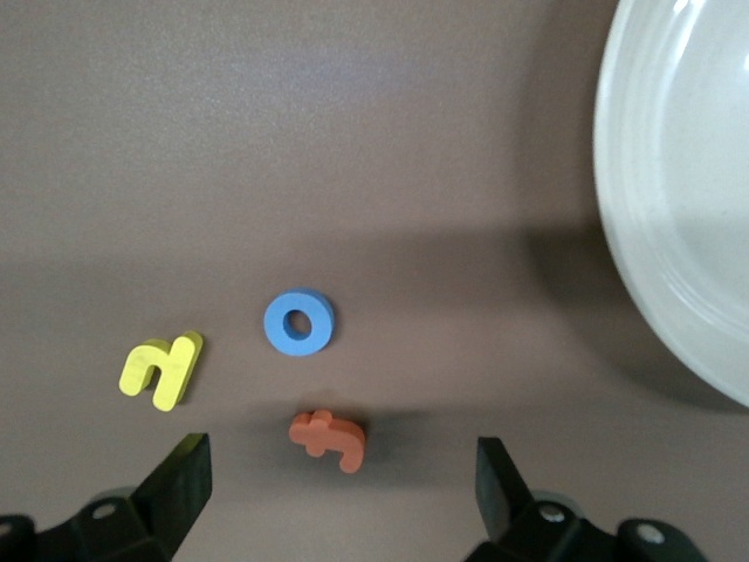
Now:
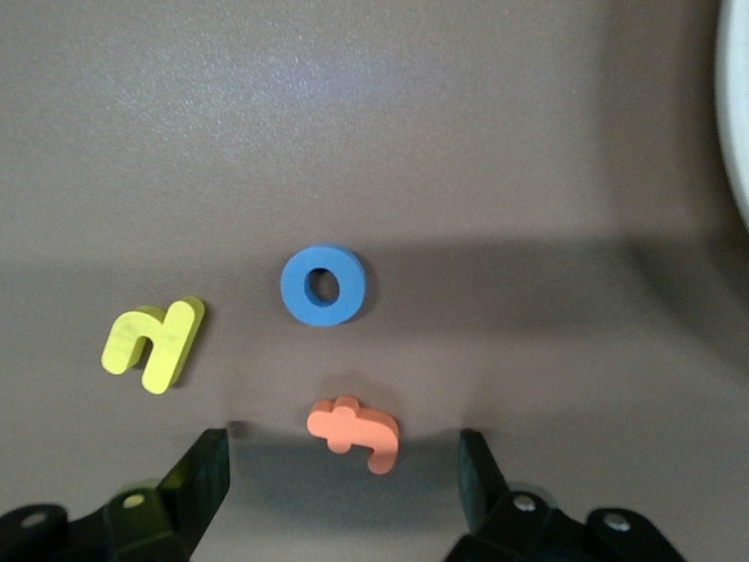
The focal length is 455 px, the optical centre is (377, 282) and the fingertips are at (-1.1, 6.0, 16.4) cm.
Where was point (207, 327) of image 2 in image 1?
[205, 355]
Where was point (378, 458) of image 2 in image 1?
[348, 460]
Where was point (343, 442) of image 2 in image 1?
[319, 448]
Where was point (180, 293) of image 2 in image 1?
[182, 328]
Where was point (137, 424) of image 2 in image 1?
[149, 435]
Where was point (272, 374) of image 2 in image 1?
[259, 392]
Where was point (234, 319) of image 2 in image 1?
[227, 348]
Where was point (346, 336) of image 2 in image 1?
[319, 361]
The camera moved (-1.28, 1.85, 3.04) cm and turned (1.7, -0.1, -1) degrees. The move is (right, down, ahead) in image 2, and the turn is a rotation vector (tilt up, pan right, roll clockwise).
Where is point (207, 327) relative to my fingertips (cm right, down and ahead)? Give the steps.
Match in image 1: (205, 355)
Lens distortion: small
With the camera's turn undone = (205, 355) rotated by (-1.7, 0.1, 1) degrees = (204, 366)
Shift in y = 366 - 327 = 39 px
Pixels from centre = 366 - 282 = 84 px
Depth = (focal length * move down - pixels from centre * move ahead) / shift = (455 * 1.85 - 84 * 3.04) / 39 = (841.75 - 255.36) / 39 = 586.39 / 39 = 15.0 cm
Right of the camera = (x - centre x) * depth / focal length = (207 - 377) * 15.0 / 455 = -5.6 cm
Down from the camera = (y - centre y) * depth / focal length = (327 - 282) * 15.0 / 455 = 1.5 cm
Offset = (right, down, depth) - fingertips = (-5.6, 1.5, 15.0) - (-1.1, 6.0, 16.4) = (-4.5, -4.5, -1.4) cm
Between the fingers? no
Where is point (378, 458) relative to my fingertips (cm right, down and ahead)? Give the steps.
Match in image 1: (348, 460)
Lens distortion: small
With the camera's turn undone = (348, 460) rotated by (-1.7, 0.1, 1) degrees = (345, 475)
Shift in x = 345 - 378 = -33 px
Pixels from centre = 345 - 377 = -32 px
Depth = (focal length * move right - pixels from centre * move ahead) / shift = (455 * (-1.28) - (-32) * 3.04) / (-33) = (-582.4 - (-97.28)) / (-33) = -485.12 / (-33) = 14.7 cm
Right of the camera = (x - centre x) * depth / focal length = (378 - 377) * 14.7 / 455 = 0.0 cm
Down from the camera = (y - centre y) * depth / focal length = (458 - 282) * 14.7 / 455 = 5.7 cm
Offset = (right, down, depth) - fingertips = (0.0, 5.7, 14.7) - (-1.1, 6.0, 16.4) = (1.1, -0.3, -1.7) cm
Between the fingers? yes
